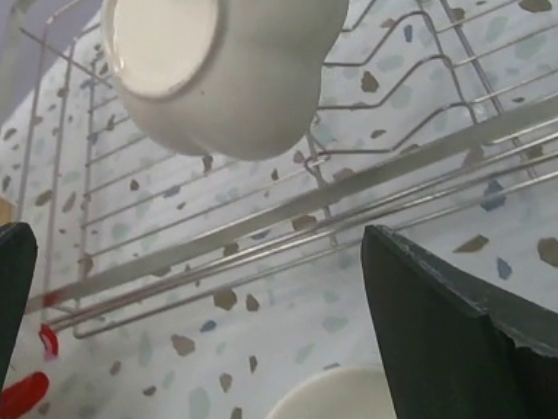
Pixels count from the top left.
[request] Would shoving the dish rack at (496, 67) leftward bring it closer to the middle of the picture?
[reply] yes
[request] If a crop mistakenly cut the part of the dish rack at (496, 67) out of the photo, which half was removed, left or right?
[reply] right
